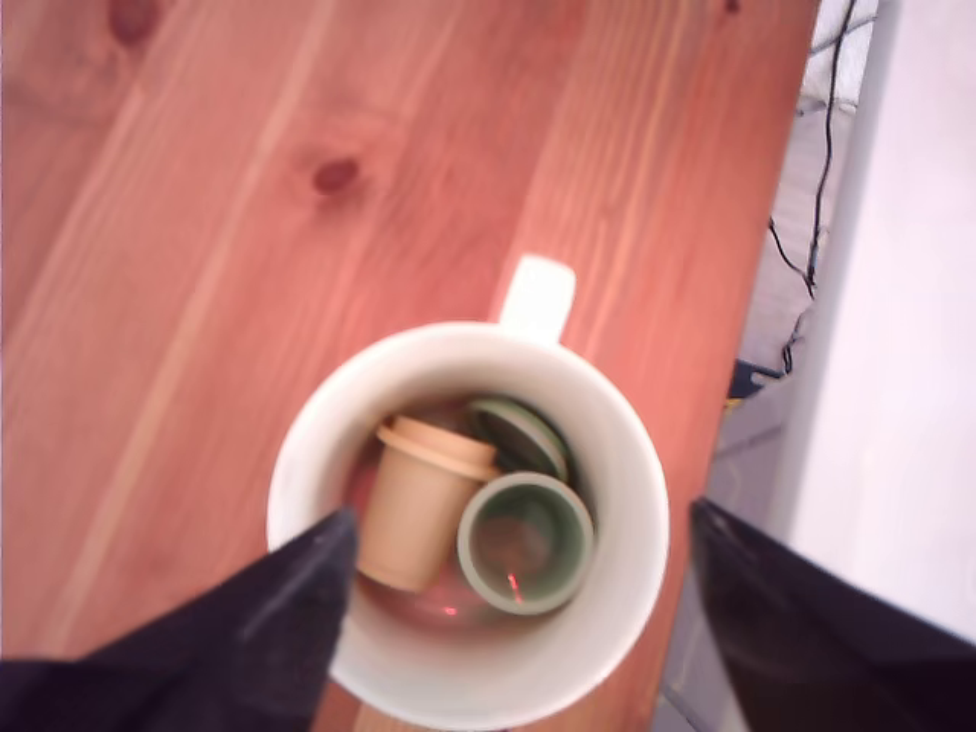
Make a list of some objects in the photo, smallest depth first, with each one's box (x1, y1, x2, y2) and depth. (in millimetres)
- white mug: [267, 256, 669, 730]; 153 mm
- orange toy cup: [357, 416, 499, 592]; 183 mm
- dark green lid: [467, 398, 569, 482]; 187 mm

